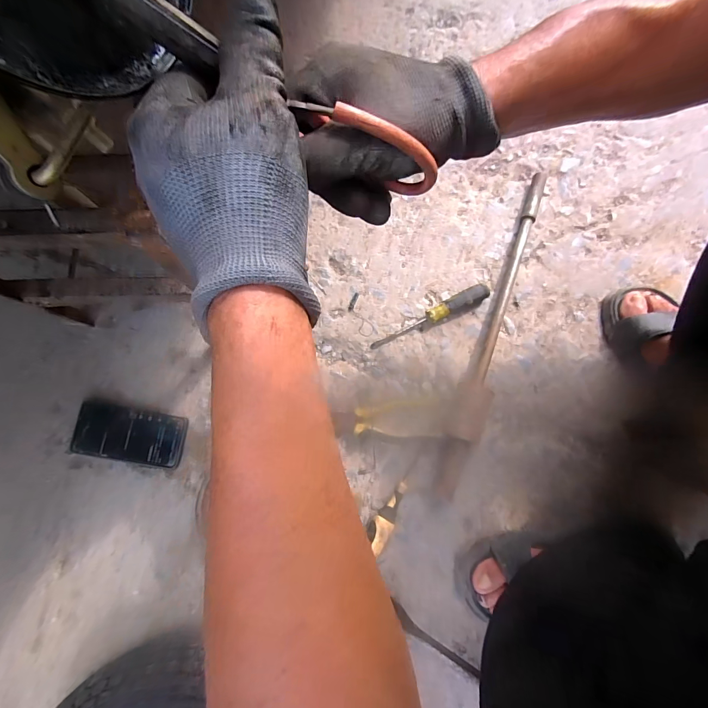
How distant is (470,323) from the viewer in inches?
22.09

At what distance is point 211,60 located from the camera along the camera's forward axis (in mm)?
163

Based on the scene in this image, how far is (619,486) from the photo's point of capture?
1.654 ft

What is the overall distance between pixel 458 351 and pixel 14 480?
695 mm

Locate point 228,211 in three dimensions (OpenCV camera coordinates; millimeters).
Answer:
(-49, -56, 137)

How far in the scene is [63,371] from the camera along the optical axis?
561mm

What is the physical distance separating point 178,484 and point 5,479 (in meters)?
0.260

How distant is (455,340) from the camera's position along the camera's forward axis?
0.558 m

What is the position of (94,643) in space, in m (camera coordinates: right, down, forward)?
(-0.351, 0.392, 0.478)

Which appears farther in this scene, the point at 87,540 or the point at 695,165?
the point at 695,165

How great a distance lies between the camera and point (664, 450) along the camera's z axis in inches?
19.52

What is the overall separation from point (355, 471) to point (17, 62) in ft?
1.632

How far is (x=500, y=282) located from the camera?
56.7 centimetres

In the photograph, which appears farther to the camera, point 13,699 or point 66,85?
point 13,699

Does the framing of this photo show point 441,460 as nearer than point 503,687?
No

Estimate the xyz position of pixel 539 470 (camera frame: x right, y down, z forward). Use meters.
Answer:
(0.272, 0.171, 0.518)

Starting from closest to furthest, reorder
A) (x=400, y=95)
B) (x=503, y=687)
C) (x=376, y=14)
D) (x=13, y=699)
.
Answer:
(x=400, y=95), (x=503, y=687), (x=13, y=699), (x=376, y=14)

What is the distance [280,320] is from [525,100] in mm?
209

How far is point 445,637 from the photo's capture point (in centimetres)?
47.1

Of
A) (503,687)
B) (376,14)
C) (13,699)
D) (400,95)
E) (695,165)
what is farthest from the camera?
(376,14)

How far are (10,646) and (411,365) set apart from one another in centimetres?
68.4

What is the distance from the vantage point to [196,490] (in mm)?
513

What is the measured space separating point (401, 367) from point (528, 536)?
0.952 ft
